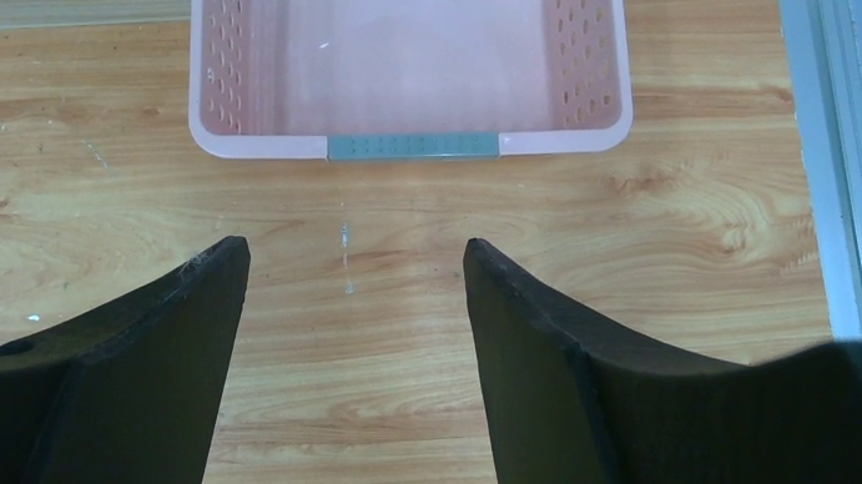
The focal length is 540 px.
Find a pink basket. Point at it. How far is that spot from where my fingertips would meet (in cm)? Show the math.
Where the fingertips would meet: pixel (355, 252), depth ≈ 14.9 cm
Pink basket: pixel (409, 6), depth ≈ 34.4 cm
Forward = object depth - fingertip depth = 34.4 - 14.9 = 19.5 cm
Right of the fingertips ≈ 2.7 cm
Down from the fingertips ≈ -13.2 cm
Distance = sqrt(forward^2 + right^2 + down^2) = sqrt(19.5^2 + 2.7^2 + (-13.2)^2) = 23.7 cm
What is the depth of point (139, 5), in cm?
32.1
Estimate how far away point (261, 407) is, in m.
0.311
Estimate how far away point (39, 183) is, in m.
0.327
